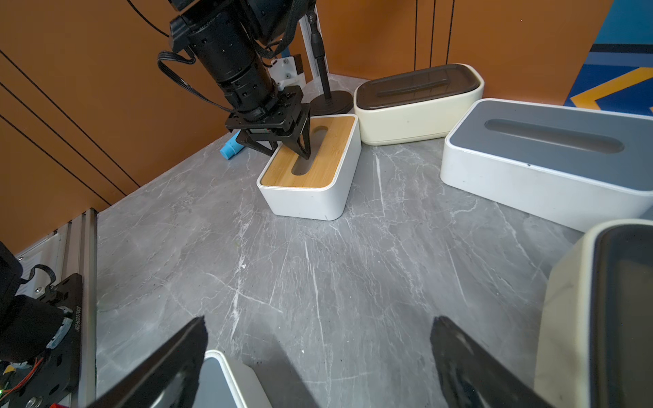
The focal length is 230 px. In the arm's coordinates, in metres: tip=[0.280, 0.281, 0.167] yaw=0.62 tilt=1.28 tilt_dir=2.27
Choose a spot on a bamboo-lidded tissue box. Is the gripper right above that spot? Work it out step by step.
Bamboo-lidded tissue box: at (304, 187)
Spot straight below the gripper: (363, 396)
Offset right in the picture: about -0.048 m
Offset up in the picture: about 0.203 m
Picture right, in the arm's axes = (cos(yaw), sin(yaw)) = (cos(0.62), sin(0.62)) = (0.814, 0.581)
Picture up, in the arm's axes = (-sin(yaw), cos(yaw)) = (-0.581, 0.814)
Move = offset right * picture right + offset up * picture up = -0.048 * (0.814, 0.581) + 0.203 * (-0.581, 0.814) = (-0.157, 0.137) m
Target = tip + move = (0.280, 0.281) + (-0.157, 0.137) = (0.123, 0.418) m
Length of the move = sqrt((-0.157)^2 + 0.137^2) = 0.208 m
Lined up (within 0.02 m)? 0.208 >= 0.02, so no
